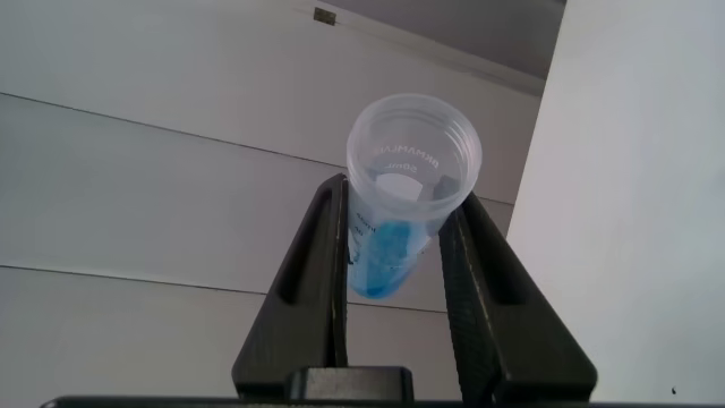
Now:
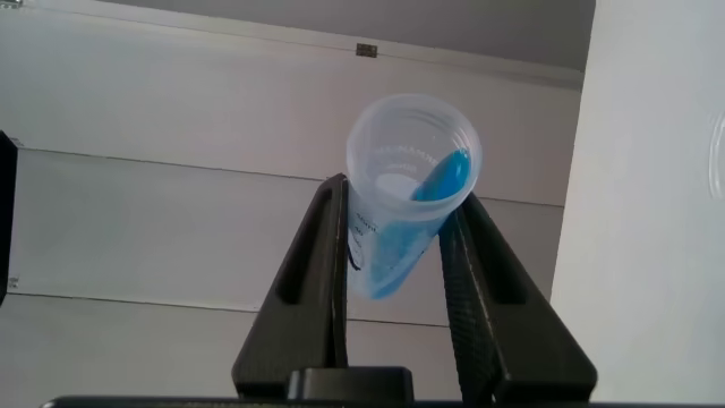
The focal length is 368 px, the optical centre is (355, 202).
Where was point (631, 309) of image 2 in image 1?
[580, 283]
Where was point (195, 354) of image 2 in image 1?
[100, 330]
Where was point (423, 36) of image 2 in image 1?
[379, 16]
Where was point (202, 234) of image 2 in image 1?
[118, 197]
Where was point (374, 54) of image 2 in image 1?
[332, 22]
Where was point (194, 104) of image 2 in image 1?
[120, 46]
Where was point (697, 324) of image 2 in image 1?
[640, 294]
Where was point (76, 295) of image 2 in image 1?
out of view
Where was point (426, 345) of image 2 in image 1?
[353, 323]
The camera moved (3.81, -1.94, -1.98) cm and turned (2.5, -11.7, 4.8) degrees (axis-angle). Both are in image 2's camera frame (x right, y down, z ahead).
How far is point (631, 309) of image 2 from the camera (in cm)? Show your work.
Same point in image 1: (580, 283)
Lens distortion: small
With the camera's turn undone = (580, 283) rotated by (-2.5, 11.7, -4.8) degrees = (712, 289)
Parallax in x = 712 − 631 = 81 px
Pixels from centre = 712 − 355 = 357 px
Depth = (focal length × move right − pixels from centre × move ahead) ÷ parallax = (368 × 3.81 − 357 × (-1.98)) ÷ 81 = (1402.08 − (-706.86)) ÷ 81 = 2108.94 ÷ 81 = 26.0 cm
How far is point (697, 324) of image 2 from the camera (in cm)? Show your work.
Same point in image 1: (640, 294)
Lens distortion: small
With the camera's turn undone = (640, 294) rotated by (-2.5, 11.7, -4.8) degrees = (800, 300)
Parallax in x = 800 − 697 = 103 px
Pixels from centre = 800 − 355 = 445 px
Depth = (focal length × move right − pixels from centre × move ahead) ÷ parallax = (368 × 3.81 − 445 × (-1.98)) ÷ 103 = (1402.08 − (-881.1)) ÷ 103 = 2283.18 ÷ 103 = 22.2 cm
